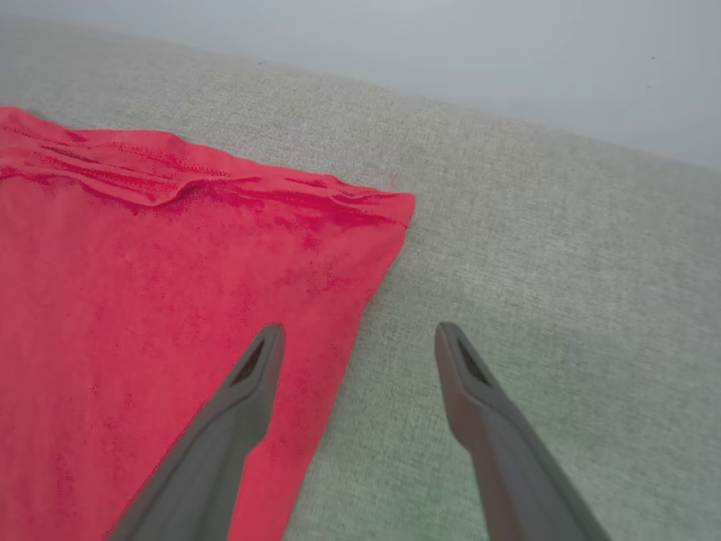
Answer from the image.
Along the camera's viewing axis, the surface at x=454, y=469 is 6 inches out.
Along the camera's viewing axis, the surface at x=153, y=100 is 9 inches out.
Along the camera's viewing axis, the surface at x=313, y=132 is 9 inches out.
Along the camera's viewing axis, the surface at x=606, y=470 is 6 inches out.
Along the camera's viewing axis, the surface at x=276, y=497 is 6 inches out.
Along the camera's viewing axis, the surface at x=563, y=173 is 9 inches out.
